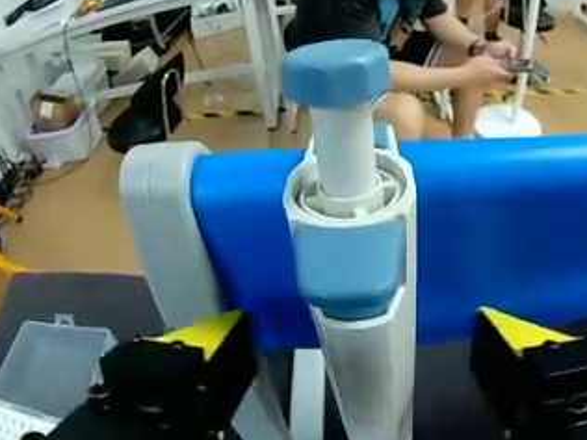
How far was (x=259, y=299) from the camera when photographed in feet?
0.392

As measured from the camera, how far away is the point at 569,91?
1.693 m

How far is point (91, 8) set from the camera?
1461 millimetres

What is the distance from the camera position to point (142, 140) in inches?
52.35

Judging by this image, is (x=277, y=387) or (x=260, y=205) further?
(x=277, y=387)

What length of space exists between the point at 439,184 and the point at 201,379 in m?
0.074

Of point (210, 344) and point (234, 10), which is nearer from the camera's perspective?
point (210, 344)

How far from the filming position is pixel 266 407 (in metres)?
0.158

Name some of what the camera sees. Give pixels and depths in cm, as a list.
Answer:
- blue-and-white pipette [352,262]: 6.5 cm

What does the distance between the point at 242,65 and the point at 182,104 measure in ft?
1.363

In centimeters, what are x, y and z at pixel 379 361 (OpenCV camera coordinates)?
(1.8, 3.1, 8.1)

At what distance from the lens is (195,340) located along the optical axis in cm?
9.5

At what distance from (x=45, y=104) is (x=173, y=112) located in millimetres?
972

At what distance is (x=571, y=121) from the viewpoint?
1.540 metres

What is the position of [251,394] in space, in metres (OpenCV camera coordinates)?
(-0.019, 0.071, 0.148)

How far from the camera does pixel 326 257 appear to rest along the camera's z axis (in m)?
0.066

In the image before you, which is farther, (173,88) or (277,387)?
(173,88)

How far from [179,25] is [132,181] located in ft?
10.943
